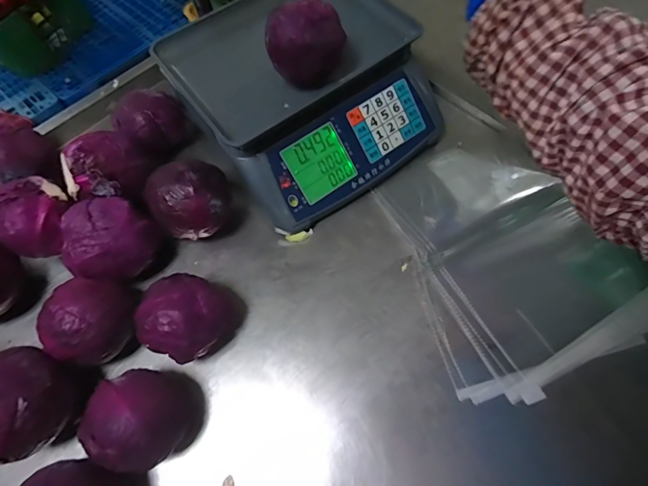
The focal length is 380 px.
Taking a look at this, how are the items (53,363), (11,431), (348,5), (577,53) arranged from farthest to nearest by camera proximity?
1. (348,5)
2. (53,363)
3. (11,431)
4. (577,53)

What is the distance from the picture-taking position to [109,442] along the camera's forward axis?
0.38 metres

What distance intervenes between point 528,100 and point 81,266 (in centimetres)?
51.5

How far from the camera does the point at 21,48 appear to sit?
5.460ft

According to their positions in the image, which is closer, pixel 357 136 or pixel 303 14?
pixel 303 14

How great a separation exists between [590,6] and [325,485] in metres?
1.62

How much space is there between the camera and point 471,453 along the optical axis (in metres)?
0.45

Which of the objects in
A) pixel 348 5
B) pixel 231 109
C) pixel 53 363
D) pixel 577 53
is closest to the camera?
pixel 577 53

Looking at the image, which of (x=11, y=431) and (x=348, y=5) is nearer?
(x=11, y=431)

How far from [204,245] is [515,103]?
441mm

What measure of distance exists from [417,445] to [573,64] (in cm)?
41.7

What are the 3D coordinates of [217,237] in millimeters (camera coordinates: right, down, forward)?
(-161, -8, 582)

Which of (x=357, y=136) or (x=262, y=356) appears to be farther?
(x=357, y=136)

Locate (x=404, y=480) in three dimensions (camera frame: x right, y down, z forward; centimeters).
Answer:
(9.2, 27.0, 43.8)

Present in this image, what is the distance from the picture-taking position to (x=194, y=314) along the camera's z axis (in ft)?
1.42

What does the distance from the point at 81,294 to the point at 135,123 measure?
0.887 ft

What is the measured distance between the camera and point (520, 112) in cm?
33.5

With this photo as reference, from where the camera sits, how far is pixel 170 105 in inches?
24.29

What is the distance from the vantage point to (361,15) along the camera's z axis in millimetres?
594

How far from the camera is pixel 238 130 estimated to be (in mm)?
507

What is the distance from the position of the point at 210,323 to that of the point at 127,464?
0.16 m

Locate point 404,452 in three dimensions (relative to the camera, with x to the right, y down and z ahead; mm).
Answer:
(94, 245, 449)

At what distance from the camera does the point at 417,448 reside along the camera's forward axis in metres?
0.45
